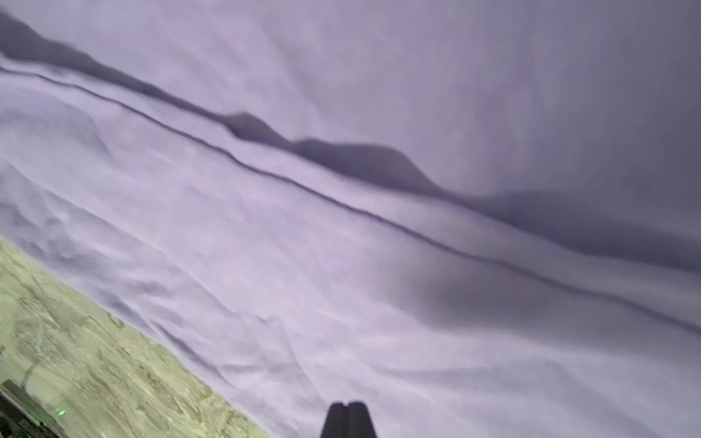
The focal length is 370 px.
The depth of the lavender fabric seen at [470, 290] is 11 cm.
Along the camera's viewing axis, the point at [671, 403] is 9 cm out.
The distance from the camera to the point at [36, 147] is 17 cm.
In camera coordinates, the point at [217, 298] has a depth of 15 cm.
The depth of the point at [119, 156] is 15 cm.
Comparing the point at [469, 328] with the point at [51, 379], the nearer to the camera is the point at [469, 328].
The distance between the lens and the point at [60, 430] is 39 cm.
